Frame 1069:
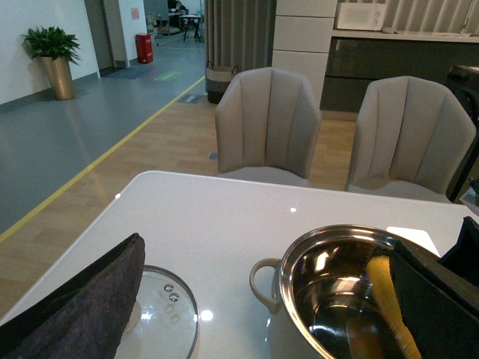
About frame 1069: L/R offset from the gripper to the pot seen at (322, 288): right 11.6 cm
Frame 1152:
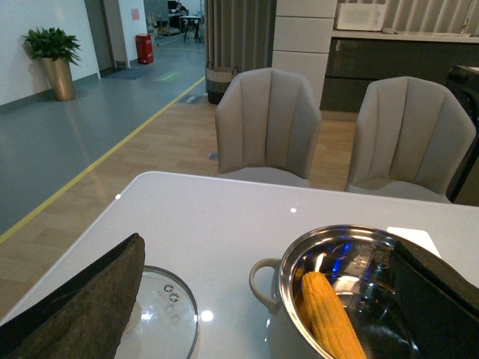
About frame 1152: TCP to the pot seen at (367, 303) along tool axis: 22.1 cm
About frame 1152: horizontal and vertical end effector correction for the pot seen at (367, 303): right 18.6 cm, then down 31.2 cm
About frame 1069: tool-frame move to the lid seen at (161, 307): left 13.6 cm, then down 35.0 cm, then forward 24.5 cm
